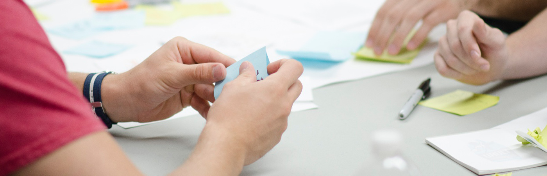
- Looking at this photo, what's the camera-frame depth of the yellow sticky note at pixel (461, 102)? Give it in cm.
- The yellow sticky note at pixel (461, 102) lies at roughly 75.3 centimeters from the camera.
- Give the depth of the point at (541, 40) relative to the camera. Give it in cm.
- From where the picture was taken, the point at (541, 40) is about 81.0 centimeters away.
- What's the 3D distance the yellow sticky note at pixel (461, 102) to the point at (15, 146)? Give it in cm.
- As the crow flies, the yellow sticky note at pixel (461, 102) to the point at (15, 146) is 52.6 centimeters.
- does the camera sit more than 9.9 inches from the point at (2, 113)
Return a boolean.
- true
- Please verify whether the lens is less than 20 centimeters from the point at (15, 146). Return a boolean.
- false
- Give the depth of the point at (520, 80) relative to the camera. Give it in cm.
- Seen from the camera, the point at (520, 80) lies at a depth of 81.3 centimeters.
